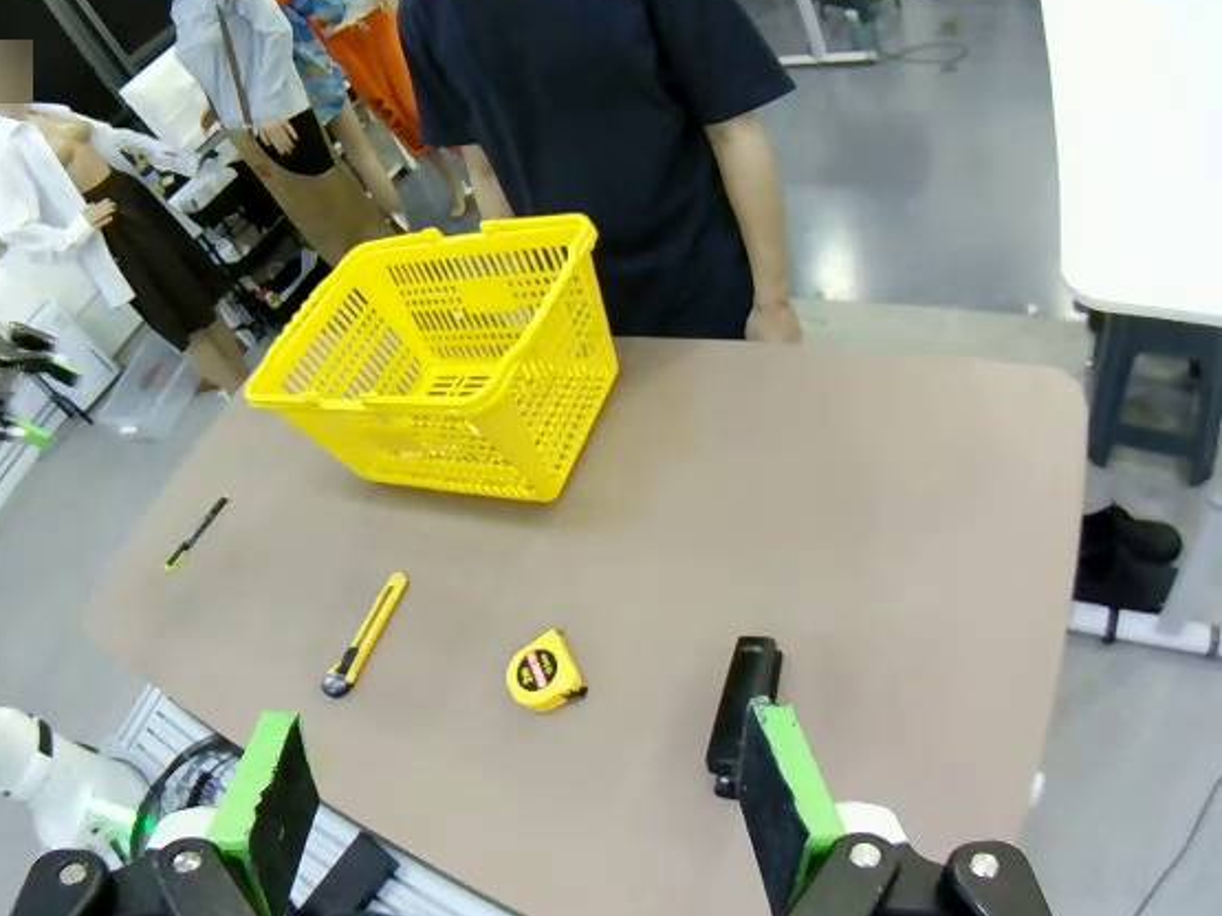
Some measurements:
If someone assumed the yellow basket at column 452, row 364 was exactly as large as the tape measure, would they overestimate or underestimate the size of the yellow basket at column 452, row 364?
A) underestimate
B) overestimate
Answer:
A
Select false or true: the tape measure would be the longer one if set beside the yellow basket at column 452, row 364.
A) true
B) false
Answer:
B
